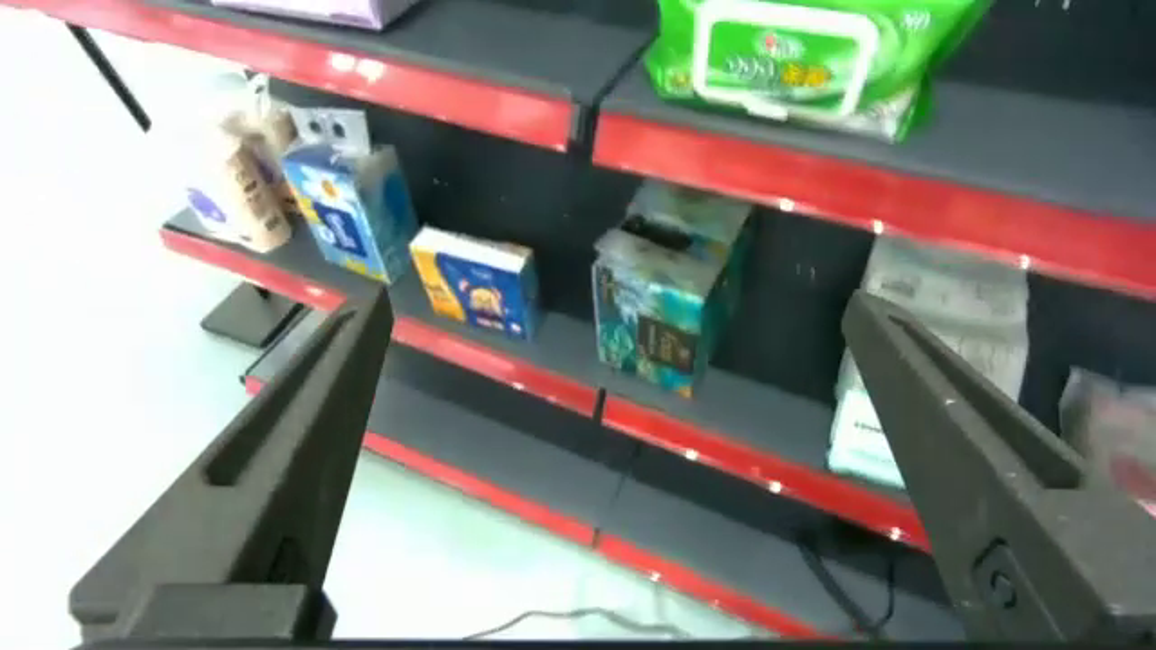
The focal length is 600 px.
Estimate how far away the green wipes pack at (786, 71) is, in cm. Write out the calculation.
Real size ≈ 19.2 cm
Endpoints: (647, 71), (934, 71)
Apparent size = 934 - 647 = 287 px
Depth = focal length × real size / apparent size = 600 × 19.2 / 287 = 40.1 cm
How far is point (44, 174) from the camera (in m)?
1.550
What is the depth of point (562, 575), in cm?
105.1
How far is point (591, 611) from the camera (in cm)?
101.6
